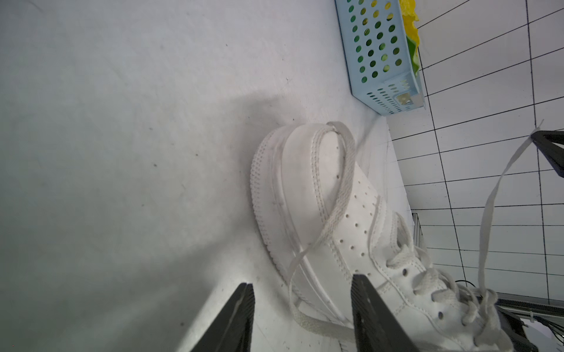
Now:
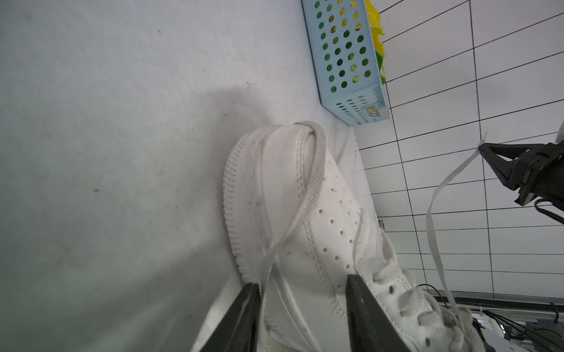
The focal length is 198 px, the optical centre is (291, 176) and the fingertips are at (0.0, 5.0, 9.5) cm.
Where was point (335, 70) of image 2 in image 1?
[366, 61]
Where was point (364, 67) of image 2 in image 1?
[395, 55]
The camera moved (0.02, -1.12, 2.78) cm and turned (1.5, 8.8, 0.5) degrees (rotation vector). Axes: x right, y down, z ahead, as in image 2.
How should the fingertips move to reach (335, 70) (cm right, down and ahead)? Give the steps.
Match in image 1: (366, 61)
Lens distortion: small
Corrected for the turn = (366, 61) rotated by (-1.5, -8.8, -0.5) degrees = (331, 72)
Disparity in x = 331 - 335 = -4 px, too small to triangulate
Depth ≈ 26.8 cm
Right of the camera ≈ 5.9 cm
Down from the camera ≈ -13.5 cm
Offset = (right, down, depth) - fingertips = (5.9, -13.5, 26.8) - (0.0, 5.0, 9.5) = (5.9, -18.5, 17.3) cm
Is that point where the fingertips would close? no
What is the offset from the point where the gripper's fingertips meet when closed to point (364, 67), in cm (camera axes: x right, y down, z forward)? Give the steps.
Match in image 1: (395, 55)
Lens distortion: small
Corrected for the turn = (395, 55) rotated by (-1.5, -8.8, -0.5) degrees = (357, 69)
Disparity in x = 357 - 364 = -7 px, too small to triangulate
Depth ≈ 24.9 cm
Right of the camera ≈ 9.1 cm
Down from the camera ≈ -13.0 cm
Offset = (right, down, depth) - fingertips = (9.1, -13.0, 24.9) - (0.0, 5.0, 9.5) = (9.1, -18.0, 15.4) cm
Is that point where the fingertips would close? no
